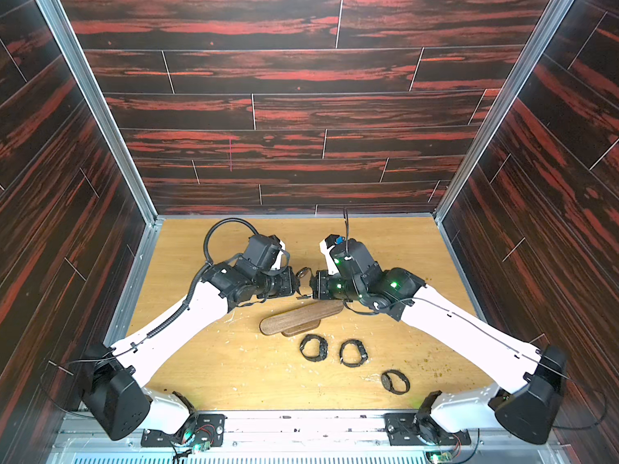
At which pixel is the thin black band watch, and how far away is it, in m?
(386, 382), 0.808 m
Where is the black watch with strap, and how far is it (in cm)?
(364, 356), 83.8 cm
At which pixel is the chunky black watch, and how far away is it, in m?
(323, 352), 0.840 m
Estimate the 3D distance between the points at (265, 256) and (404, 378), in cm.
56.0
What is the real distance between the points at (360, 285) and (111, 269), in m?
0.818
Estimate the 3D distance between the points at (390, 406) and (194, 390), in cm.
53.0
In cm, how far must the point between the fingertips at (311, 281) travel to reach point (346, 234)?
16.4
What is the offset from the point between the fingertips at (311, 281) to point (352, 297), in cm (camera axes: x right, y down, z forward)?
6.5, 1.2, -16.2
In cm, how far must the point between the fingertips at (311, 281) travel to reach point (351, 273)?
20.7
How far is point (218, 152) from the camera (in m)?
1.002
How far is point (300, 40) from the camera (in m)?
0.751
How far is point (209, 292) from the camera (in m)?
0.518
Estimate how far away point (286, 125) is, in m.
0.932
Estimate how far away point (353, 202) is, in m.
1.200
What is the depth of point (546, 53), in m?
0.764
